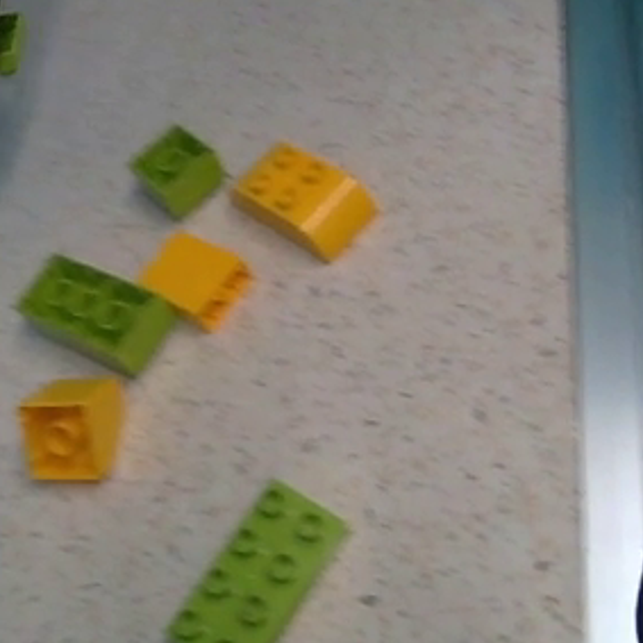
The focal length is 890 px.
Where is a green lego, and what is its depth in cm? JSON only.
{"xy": [78, 305], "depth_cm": 37.6}
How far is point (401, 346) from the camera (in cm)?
33.2
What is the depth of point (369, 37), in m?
0.44
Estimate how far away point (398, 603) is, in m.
0.28
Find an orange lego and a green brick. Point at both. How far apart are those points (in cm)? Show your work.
Orange lego: at (296, 191), depth: about 36.7 cm
Green brick: at (230, 623), depth: about 28.5 cm
Offset in the image plane: about 14.9 cm
Depth offset = 36.7 - 28.5 = 8.2 cm
Straight-line distance = sqrt(offset in the image plane^2 + depth offset^2) = sqrt(14.9^2 + 8.2^2) = 17.0 cm
